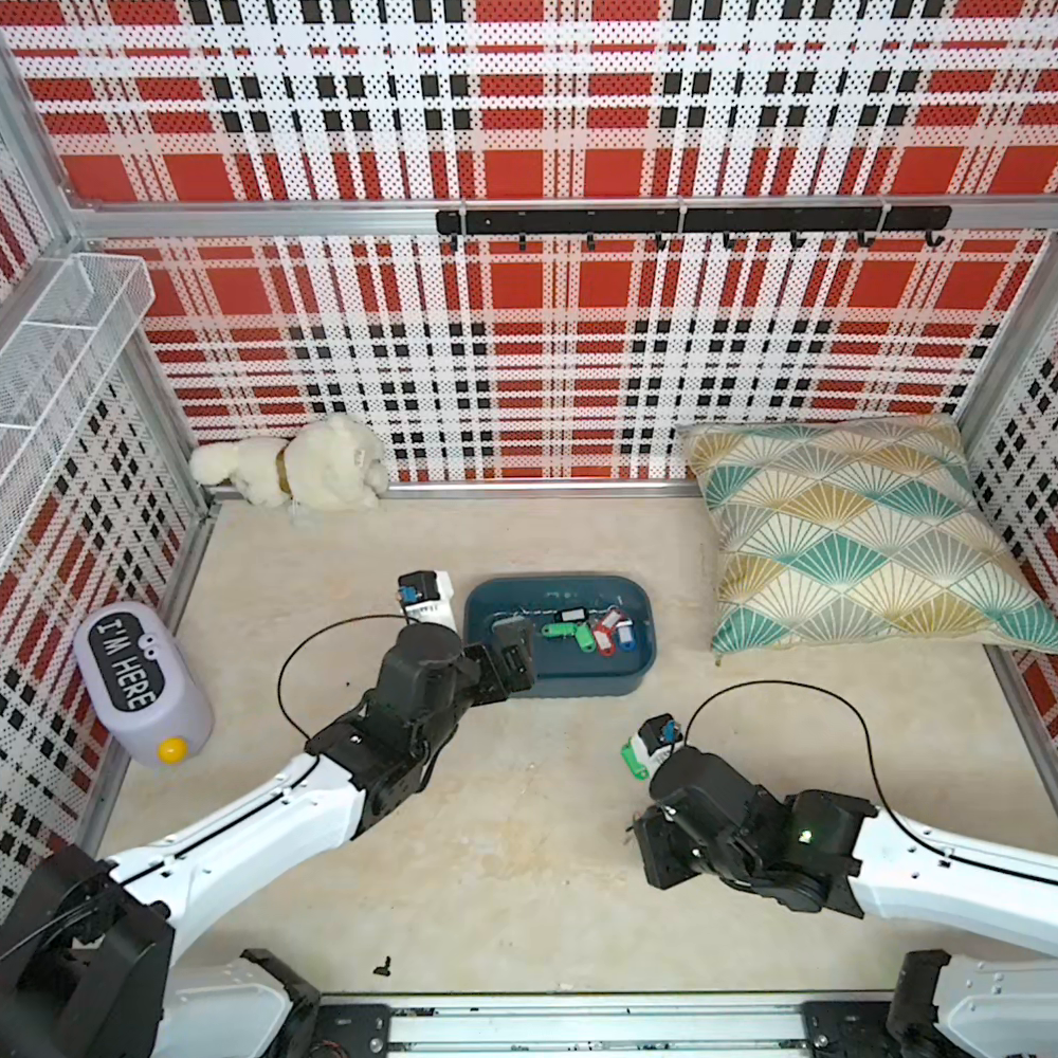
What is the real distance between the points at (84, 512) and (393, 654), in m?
0.590
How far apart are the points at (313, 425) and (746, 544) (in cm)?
66.1
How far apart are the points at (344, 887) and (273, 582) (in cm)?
47.8
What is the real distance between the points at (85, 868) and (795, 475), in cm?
88.6
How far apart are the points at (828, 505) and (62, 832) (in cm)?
101.7
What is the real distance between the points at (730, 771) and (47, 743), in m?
0.772
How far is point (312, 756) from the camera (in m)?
0.596
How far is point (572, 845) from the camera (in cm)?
88.5
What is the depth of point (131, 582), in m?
1.085
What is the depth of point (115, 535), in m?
1.045
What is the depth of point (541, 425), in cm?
121.9
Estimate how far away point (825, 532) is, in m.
0.968
